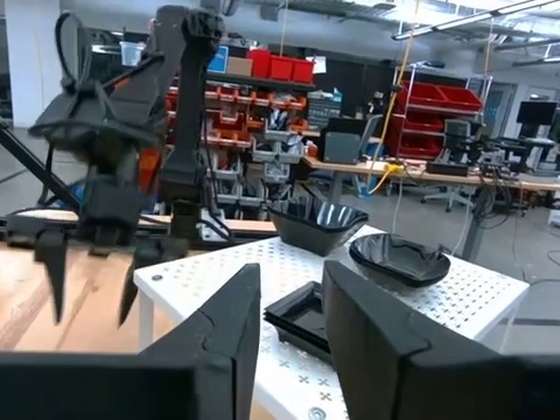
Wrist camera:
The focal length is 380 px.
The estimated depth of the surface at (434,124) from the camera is 3.71 meters.
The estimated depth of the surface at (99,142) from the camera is 0.38 meters.
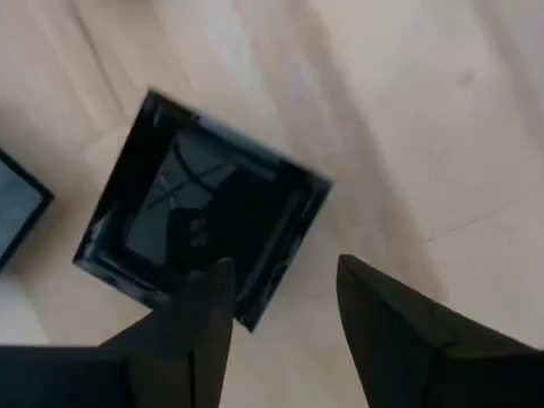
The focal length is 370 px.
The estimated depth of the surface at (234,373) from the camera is 0.13 meters.
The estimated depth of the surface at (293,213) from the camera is 0.11 meters.
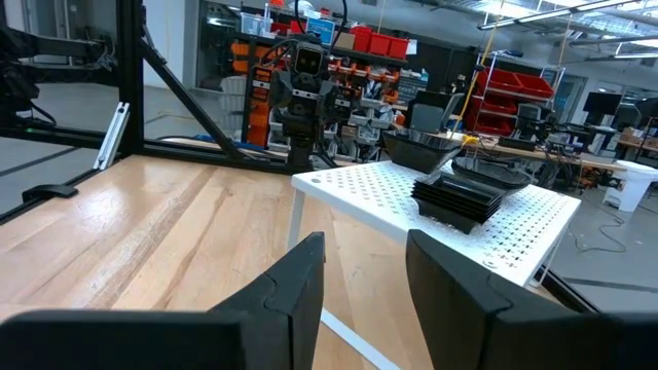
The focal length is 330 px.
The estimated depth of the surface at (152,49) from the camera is 0.65 meters.
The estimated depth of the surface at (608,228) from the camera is 3.16 meters.
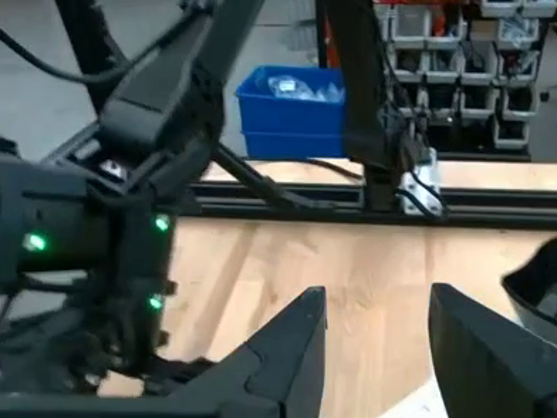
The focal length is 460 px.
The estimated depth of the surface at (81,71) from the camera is 0.63 meters.
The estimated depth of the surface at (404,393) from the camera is 0.43 meters.
